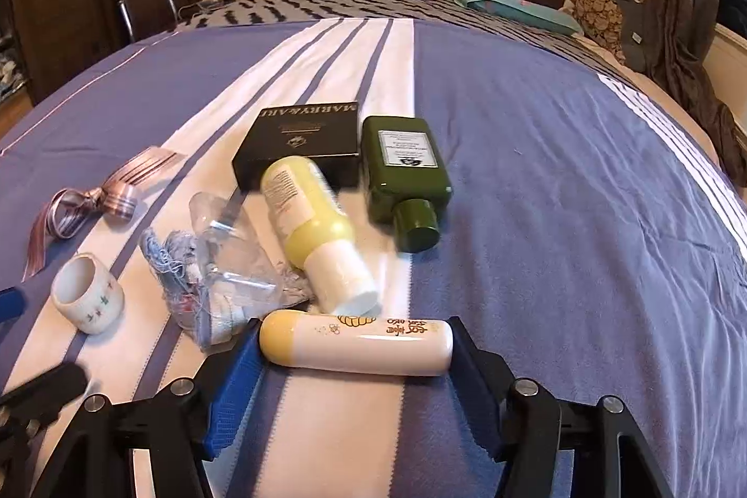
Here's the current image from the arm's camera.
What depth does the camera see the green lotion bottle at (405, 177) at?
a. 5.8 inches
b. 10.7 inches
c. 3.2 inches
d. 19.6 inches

a

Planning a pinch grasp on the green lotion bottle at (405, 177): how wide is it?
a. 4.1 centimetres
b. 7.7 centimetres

a

